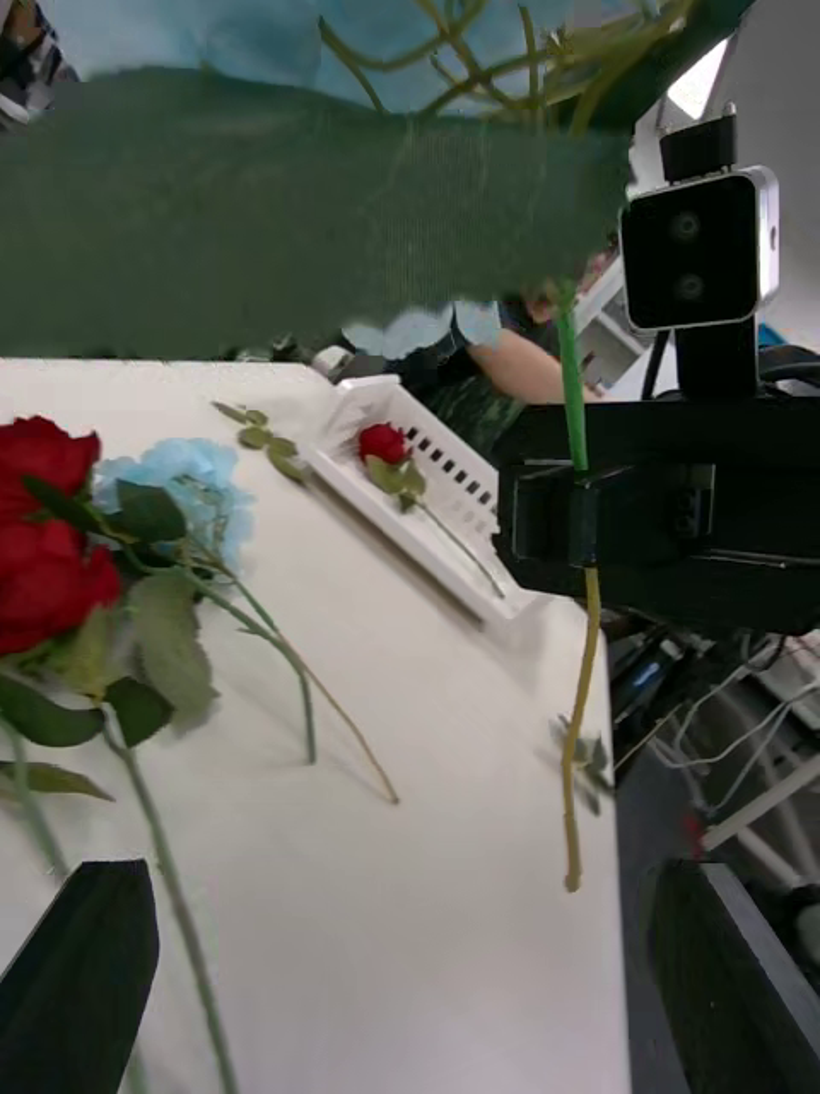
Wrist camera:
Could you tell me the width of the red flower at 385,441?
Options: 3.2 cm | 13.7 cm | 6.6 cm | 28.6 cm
6.6 cm

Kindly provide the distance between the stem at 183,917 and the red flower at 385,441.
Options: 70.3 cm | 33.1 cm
70.3 cm

